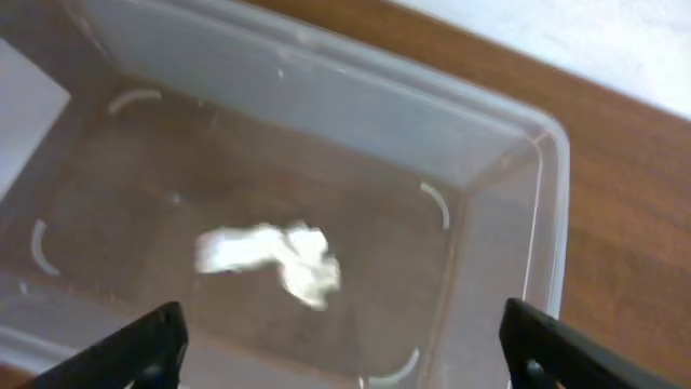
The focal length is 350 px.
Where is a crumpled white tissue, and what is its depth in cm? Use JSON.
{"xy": [270, 259], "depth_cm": 24.6}
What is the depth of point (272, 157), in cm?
26.8
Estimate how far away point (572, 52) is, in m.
0.31
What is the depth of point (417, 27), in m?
0.33
